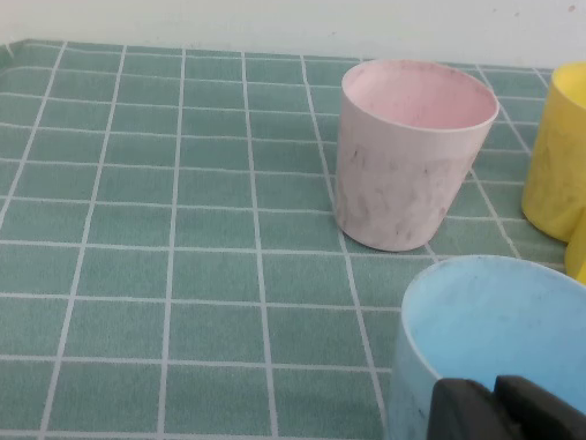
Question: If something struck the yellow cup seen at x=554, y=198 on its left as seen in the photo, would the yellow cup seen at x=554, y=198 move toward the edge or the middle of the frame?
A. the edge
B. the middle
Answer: A. the edge

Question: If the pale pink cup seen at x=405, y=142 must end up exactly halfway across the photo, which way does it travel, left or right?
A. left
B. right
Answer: A. left

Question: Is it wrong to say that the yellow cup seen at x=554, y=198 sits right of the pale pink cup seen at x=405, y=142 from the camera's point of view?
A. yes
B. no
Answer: B. no

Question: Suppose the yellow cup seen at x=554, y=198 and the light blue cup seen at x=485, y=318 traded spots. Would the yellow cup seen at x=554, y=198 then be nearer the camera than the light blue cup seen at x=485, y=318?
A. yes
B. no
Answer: A. yes

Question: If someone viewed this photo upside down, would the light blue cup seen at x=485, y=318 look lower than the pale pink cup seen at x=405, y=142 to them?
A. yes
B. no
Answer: B. no

